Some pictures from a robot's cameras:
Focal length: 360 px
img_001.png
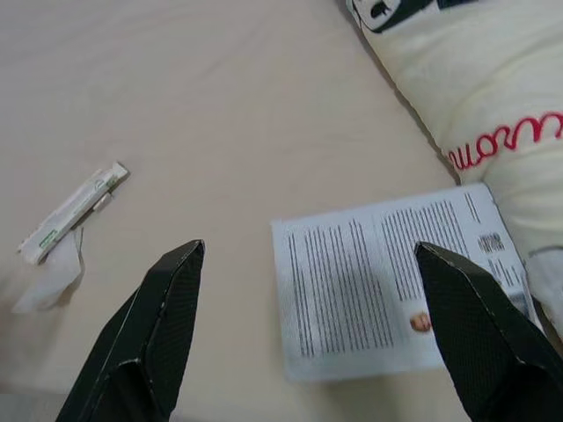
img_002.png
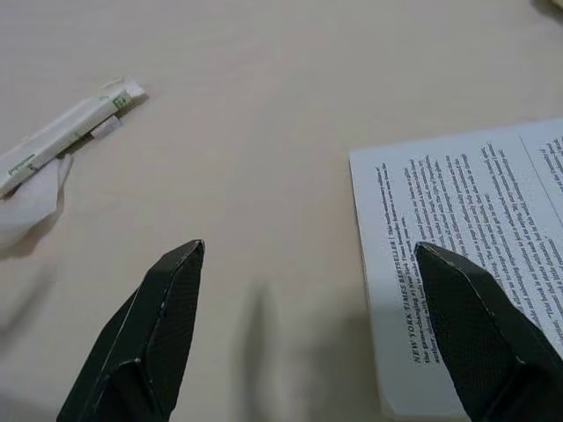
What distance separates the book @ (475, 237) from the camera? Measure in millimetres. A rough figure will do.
170 mm
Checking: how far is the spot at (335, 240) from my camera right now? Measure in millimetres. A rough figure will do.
200 mm
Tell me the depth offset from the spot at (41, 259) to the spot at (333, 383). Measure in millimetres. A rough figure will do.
-79 mm
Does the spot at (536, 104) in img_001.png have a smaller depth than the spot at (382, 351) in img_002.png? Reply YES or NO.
NO
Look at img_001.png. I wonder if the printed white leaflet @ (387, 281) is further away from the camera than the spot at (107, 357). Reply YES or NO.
YES
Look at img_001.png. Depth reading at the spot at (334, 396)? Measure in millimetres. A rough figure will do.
294 mm
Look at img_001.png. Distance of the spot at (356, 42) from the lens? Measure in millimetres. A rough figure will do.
451 mm
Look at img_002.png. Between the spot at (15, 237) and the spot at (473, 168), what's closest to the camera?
the spot at (473, 168)
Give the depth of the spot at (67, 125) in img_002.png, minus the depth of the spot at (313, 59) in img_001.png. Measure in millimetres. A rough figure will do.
-154 mm
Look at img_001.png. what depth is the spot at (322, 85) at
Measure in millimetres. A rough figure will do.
434 mm
